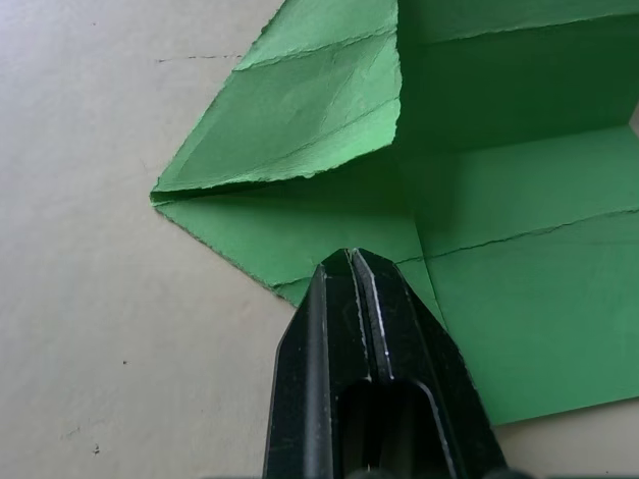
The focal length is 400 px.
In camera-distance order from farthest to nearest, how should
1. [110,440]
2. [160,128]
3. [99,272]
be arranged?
1. [160,128]
2. [99,272]
3. [110,440]

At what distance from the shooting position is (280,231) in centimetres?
10.9

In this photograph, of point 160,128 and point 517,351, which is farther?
point 160,128

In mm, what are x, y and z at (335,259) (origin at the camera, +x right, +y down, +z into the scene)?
(4, 4, 91)

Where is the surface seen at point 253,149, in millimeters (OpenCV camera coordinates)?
(-18, -25, 109)

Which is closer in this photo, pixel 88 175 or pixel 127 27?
pixel 88 175

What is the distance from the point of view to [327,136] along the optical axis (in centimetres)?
10.7

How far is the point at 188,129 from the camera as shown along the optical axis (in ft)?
0.43

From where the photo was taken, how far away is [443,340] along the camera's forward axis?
2.66 inches

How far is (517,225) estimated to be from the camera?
114 mm

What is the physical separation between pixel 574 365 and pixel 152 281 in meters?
0.11

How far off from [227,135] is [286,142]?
1.7 cm

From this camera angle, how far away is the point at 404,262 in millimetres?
107

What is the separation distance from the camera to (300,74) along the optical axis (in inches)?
4.19

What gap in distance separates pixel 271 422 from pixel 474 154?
3.99 inches

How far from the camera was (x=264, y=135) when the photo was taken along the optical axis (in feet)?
0.35

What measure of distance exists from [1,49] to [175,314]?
0.13m

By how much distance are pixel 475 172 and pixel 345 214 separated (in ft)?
0.14

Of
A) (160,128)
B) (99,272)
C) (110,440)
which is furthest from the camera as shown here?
(160,128)

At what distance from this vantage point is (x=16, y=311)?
0.10 meters

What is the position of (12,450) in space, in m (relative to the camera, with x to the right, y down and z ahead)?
(-0.067, 0.046, 0.087)

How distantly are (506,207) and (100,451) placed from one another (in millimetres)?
120

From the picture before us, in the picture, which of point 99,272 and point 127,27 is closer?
point 99,272
